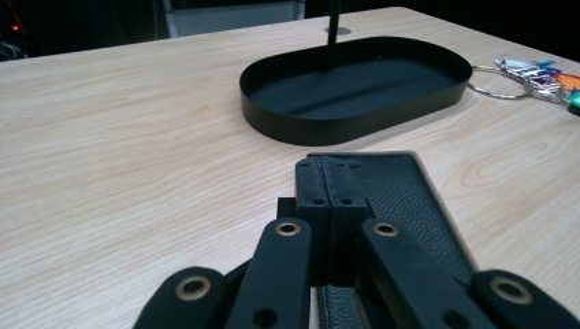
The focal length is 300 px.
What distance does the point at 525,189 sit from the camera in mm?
244

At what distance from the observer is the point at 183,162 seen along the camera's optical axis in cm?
25.6

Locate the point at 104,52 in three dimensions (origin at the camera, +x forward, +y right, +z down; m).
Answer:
(0.430, -0.269, -0.163)

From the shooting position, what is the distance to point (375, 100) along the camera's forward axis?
35.1 centimetres

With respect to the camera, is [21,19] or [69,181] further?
[21,19]

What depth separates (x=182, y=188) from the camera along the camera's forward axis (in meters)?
0.23

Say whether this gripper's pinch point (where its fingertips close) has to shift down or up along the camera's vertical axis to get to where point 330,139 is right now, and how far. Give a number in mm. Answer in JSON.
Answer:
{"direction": "up", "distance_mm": 30}

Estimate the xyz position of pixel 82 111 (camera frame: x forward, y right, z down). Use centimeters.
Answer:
(31.1, -21.8, -5.5)

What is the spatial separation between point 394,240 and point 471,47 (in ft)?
1.87

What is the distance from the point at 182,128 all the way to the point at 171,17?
1326mm

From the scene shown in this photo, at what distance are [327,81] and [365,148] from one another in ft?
0.46

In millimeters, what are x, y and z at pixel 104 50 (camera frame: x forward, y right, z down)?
(436, -273, -169)

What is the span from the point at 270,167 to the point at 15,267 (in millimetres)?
179

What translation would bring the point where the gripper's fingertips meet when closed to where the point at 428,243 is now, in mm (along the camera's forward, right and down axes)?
(88, 85, 47)

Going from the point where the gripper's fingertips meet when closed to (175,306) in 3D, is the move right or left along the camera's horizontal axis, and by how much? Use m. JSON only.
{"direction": "left", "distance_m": 0.031}

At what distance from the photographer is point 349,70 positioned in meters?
0.41

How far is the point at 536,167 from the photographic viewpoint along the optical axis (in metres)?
0.27

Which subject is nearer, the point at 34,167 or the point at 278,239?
the point at 278,239

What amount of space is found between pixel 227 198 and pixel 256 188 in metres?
0.02

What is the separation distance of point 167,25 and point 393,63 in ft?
4.25

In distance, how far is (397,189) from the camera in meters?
0.24

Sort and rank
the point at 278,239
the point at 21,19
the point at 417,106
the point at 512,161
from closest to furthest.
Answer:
1. the point at 278,239
2. the point at 512,161
3. the point at 417,106
4. the point at 21,19

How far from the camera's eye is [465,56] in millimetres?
472

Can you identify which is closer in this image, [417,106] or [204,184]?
[204,184]

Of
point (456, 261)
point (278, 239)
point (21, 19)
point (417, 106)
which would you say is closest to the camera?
point (278, 239)

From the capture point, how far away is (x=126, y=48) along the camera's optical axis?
0.45m

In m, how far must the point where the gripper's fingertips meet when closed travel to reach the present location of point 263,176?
0.14
